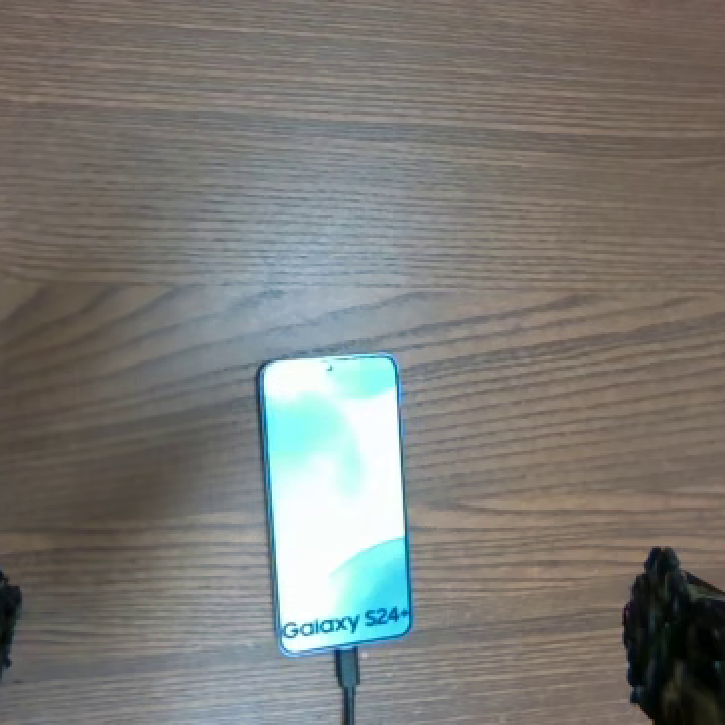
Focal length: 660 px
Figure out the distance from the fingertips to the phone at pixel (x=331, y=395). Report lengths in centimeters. Around 25.3 cm.
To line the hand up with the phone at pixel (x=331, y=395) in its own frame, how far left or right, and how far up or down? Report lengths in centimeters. Right by 0.1 cm, then down by 9.6 cm.
